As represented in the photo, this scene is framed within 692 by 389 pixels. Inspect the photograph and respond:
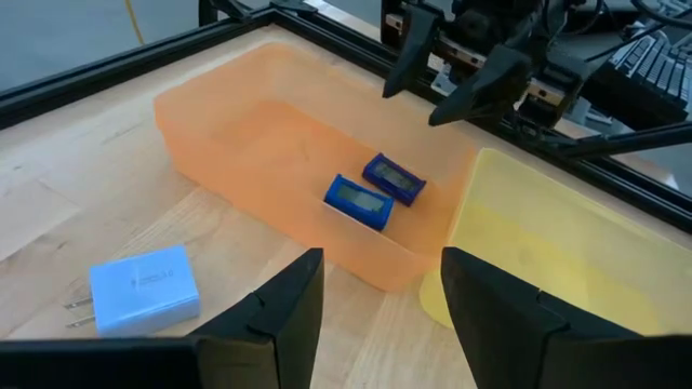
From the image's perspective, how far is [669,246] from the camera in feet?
1.126

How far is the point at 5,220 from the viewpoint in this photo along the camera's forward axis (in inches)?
9.67

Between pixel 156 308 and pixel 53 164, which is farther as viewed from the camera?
pixel 53 164

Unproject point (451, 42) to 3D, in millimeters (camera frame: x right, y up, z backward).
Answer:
(89, 135, -302)

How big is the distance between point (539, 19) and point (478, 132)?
10.29 inches

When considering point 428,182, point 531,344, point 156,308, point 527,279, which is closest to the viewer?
point 531,344

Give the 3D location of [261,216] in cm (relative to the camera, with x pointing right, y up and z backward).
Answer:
(-7.5, -1.6, -30.1)

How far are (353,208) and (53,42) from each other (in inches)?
85.22

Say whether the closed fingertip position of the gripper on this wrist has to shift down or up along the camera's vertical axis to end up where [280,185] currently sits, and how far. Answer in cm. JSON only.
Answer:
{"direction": "up", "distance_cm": 2.8}

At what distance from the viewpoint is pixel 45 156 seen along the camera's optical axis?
0.288 metres

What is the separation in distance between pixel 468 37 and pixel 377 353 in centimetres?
26.6

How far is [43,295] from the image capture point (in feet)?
0.729

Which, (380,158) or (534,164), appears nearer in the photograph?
(380,158)

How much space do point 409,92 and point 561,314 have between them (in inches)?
20.07

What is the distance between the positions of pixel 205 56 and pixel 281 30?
15.6cm

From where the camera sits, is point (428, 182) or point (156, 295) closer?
point (156, 295)

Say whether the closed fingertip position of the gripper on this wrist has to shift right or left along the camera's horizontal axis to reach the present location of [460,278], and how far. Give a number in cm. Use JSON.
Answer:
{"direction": "right", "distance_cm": 1.9}

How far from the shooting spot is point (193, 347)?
0.116 feet

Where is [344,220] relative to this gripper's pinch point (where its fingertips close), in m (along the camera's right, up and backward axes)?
(-0.013, 0.002, -0.146)

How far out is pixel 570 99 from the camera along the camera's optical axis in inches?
10.14

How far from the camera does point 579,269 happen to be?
0.375 m

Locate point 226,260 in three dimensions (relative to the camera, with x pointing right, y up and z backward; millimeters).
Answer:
(-96, -49, -272)

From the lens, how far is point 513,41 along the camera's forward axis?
27.0 centimetres

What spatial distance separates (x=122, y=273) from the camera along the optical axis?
217mm

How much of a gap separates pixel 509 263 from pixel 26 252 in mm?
402

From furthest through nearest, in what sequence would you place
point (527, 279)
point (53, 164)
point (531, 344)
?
point (527, 279) → point (53, 164) → point (531, 344)

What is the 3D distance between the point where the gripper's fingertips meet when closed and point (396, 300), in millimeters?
194
